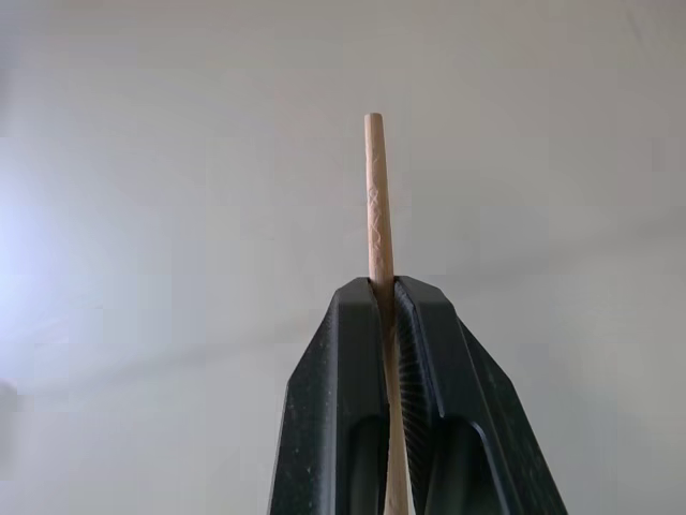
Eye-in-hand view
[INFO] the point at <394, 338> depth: 93 mm
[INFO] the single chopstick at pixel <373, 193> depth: 107 mm
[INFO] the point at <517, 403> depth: 63 mm
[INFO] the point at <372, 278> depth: 97 mm
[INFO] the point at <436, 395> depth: 62 mm
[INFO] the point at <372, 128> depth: 116 mm
